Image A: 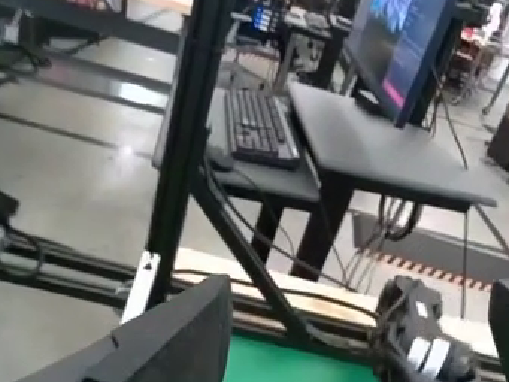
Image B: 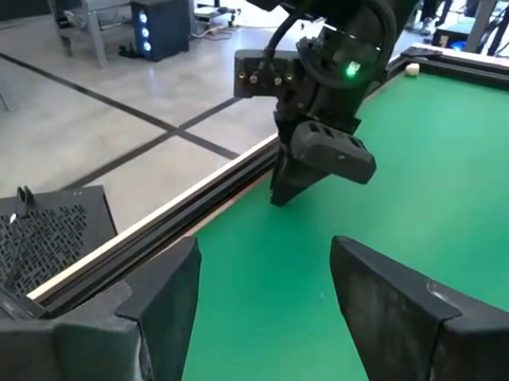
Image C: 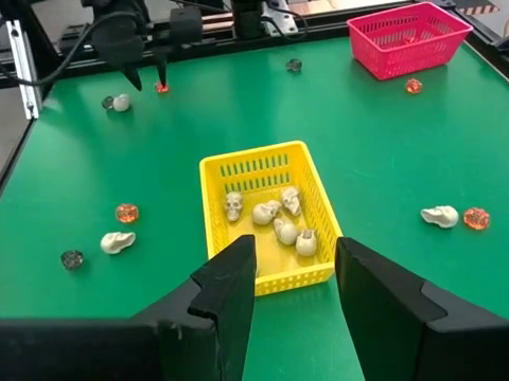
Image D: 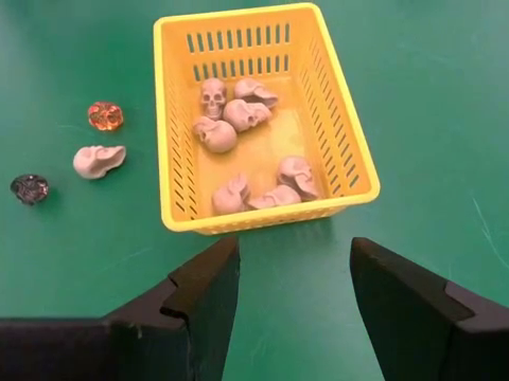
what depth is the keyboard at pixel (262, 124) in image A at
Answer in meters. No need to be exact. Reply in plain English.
I'd estimate 1.2 meters.
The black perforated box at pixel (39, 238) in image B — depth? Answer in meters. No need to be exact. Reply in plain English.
That's 0.6 meters.
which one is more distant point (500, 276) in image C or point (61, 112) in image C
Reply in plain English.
Point (61, 112) in image C.
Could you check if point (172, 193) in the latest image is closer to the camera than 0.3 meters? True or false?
True.
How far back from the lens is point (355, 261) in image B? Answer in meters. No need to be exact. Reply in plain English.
Roughly 0.1 meters.
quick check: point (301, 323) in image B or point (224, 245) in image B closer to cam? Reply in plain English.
Point (301, 323) in image B sits closer.
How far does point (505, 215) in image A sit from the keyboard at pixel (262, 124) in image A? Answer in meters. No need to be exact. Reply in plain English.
Around 3.5 meters.
